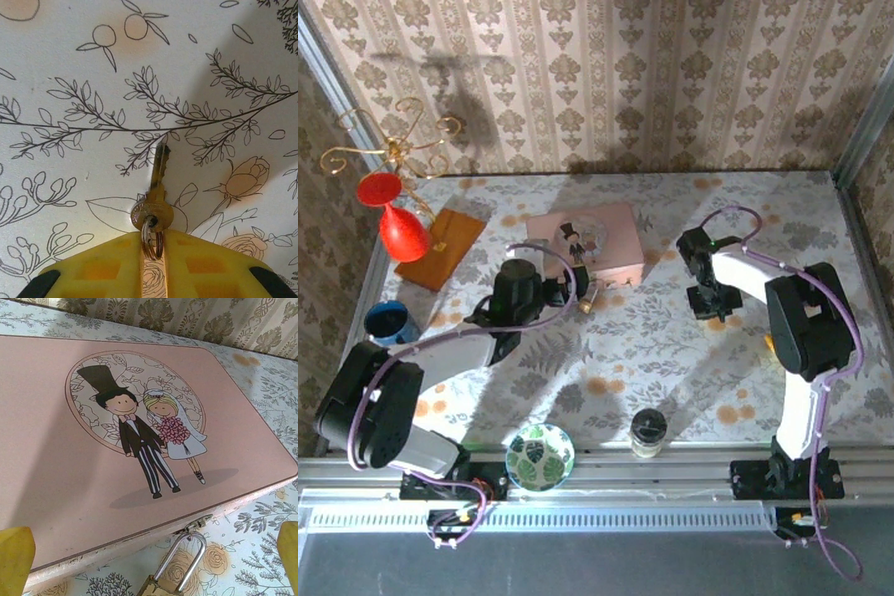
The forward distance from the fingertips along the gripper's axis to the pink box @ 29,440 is 62 mm.
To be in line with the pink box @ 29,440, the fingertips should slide 74 mm to the left.
